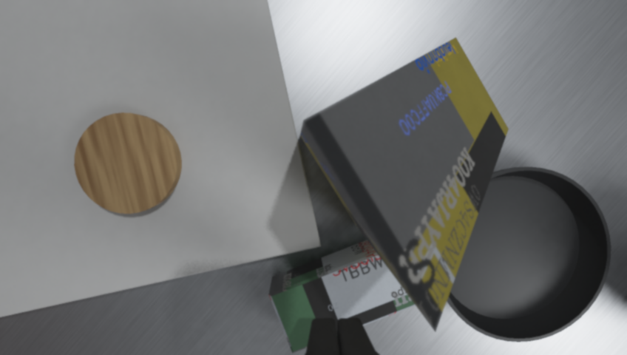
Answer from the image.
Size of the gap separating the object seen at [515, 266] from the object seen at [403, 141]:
0.7 centimeters
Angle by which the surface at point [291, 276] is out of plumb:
0°
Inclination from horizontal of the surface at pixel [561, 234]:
0°
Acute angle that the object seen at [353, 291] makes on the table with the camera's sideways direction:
21°
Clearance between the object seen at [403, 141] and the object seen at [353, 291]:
0.8 centimeters
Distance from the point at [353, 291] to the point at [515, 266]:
7.4 centimeters
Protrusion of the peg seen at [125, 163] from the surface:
0.7 centimeters
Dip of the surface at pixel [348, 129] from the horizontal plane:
53°
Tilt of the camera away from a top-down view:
5°
